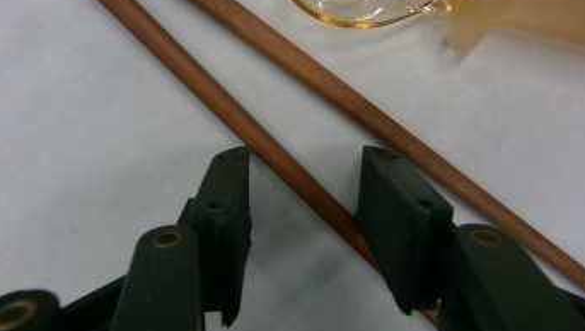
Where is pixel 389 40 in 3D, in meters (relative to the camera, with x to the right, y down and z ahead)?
(0.028, -0.037, 0.108)

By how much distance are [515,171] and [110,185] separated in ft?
0.40

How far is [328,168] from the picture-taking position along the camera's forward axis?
0.362 ft

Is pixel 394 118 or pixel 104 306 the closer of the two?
pixel 104 306

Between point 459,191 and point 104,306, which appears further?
point 459,191

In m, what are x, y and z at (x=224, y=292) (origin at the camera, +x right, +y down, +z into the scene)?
(-0.012, 0.023, 0.067)

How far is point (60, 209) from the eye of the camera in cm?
10.6

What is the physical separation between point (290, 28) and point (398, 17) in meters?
0.03

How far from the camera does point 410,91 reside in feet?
0.36

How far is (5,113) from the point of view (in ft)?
0.34

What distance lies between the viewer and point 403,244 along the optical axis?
7.2 cm

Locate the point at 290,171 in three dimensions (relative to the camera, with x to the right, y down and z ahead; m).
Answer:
(-0.001, 0.002, 0.109)

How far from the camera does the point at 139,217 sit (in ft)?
0.35

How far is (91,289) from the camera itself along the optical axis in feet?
0.36

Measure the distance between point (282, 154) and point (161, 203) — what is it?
0.04 m

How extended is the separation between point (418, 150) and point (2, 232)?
0.12 m

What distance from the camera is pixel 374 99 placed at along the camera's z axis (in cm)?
11.0

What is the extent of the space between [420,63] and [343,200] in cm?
4.6

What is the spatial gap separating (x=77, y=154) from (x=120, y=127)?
1.5 centimetres

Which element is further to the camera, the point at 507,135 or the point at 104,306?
the point at 507,135

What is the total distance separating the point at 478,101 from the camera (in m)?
0.11
